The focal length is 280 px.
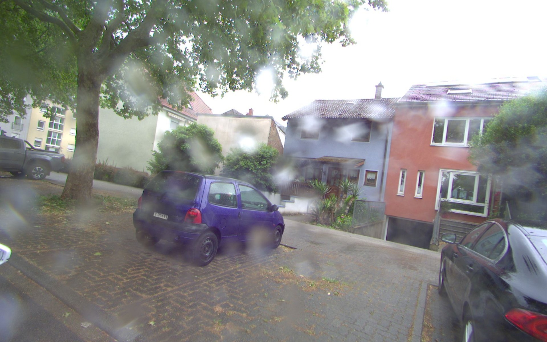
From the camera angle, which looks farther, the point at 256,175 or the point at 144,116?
the point at 256,175

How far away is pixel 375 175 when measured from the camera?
1655cm

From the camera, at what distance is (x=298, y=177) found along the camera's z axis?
20347mm

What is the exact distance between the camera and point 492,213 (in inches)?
454

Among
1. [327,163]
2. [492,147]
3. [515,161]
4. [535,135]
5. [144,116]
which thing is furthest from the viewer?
[327,163]

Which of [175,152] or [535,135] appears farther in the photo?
[175,152]

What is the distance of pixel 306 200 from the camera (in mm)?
15559

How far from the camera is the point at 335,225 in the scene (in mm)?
11753

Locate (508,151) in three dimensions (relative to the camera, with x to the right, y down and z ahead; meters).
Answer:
(7.13, -0.81, 8.57)

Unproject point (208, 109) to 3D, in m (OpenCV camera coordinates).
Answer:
(-8.37, -8.47, 35.49)

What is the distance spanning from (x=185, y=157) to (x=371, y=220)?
12391 millimetres

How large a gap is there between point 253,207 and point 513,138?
28.4ft

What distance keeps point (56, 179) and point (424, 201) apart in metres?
19.6

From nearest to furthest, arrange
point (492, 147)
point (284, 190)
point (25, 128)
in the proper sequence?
point (492, 147), point (284, 190), point (25, 128)

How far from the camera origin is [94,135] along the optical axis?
26.0 ft

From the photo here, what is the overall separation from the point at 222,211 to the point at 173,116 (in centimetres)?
2509

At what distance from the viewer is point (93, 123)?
7.88m

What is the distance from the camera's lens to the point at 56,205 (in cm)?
720

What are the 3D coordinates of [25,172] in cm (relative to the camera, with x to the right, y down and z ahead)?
(-1158, -28, 1304)

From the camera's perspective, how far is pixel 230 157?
62.5 feet

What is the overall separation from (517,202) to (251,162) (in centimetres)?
1332

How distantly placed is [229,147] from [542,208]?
18539 mm

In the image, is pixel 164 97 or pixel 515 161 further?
pixel 164 97
